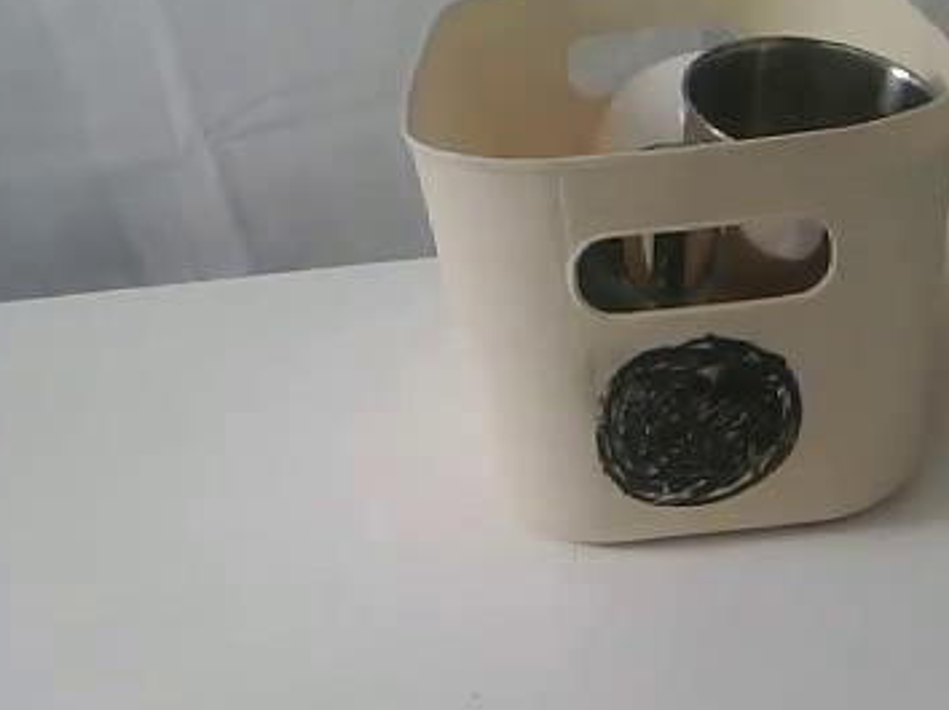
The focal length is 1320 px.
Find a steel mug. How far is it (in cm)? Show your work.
Location: (786, 89)
Endpoints: (685, 96), (909, 71)
Span in pixels = sqrt((909 - 685)^2 + (96 - 71)^2) = 225 px
Actual span ≈ 7.7 cm
Depth = focal length * actual span / span in pixels = 1320 * 7.7 / 225 = 45.2 cm
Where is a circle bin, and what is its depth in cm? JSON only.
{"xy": [679, 263], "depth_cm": 43.7}
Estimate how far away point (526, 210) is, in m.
0.37
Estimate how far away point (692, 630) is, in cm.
43.4
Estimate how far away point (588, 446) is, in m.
0.43
